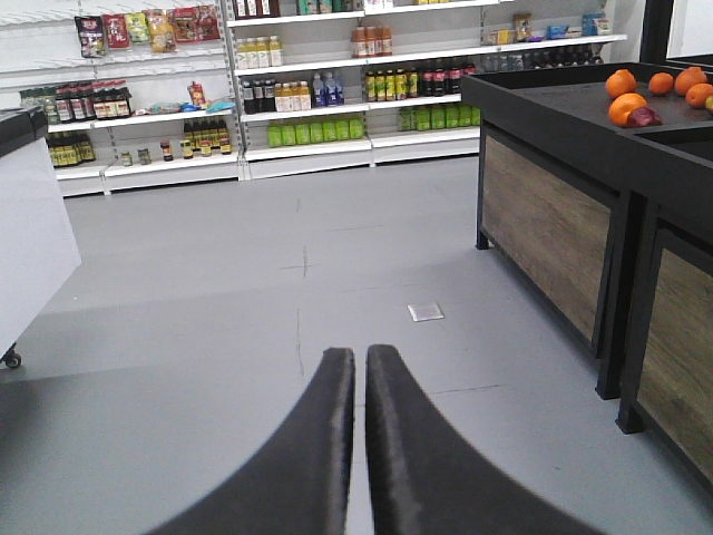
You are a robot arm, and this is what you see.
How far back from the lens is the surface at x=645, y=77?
213.6 centimeters
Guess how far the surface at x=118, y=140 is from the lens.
406.4 centimeters
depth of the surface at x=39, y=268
159.2 centimeters
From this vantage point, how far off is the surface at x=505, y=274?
227.0 centimeters
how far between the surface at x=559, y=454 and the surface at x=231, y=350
109.2 centimeters
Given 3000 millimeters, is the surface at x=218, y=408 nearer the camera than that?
yes
